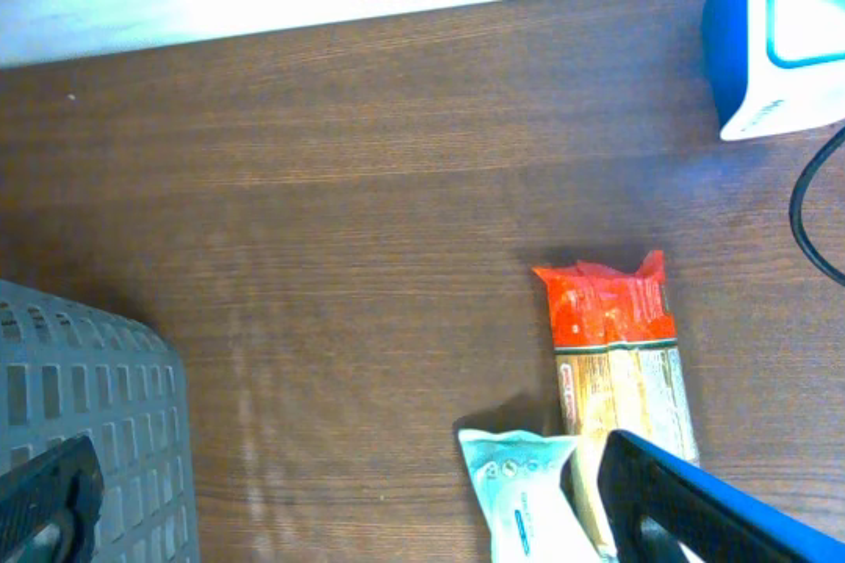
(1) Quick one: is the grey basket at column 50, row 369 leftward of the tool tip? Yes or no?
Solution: Yes.
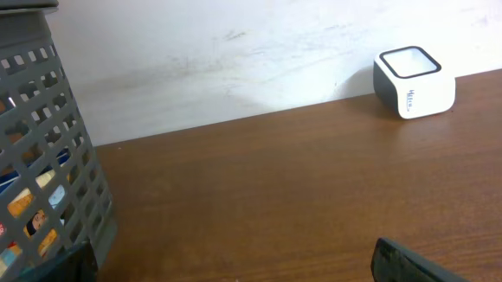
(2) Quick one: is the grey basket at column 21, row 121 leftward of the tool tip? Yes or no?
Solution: Yes.
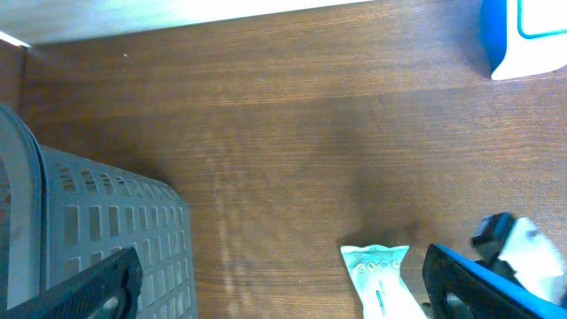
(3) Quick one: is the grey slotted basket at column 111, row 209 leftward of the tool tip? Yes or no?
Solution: Yes.
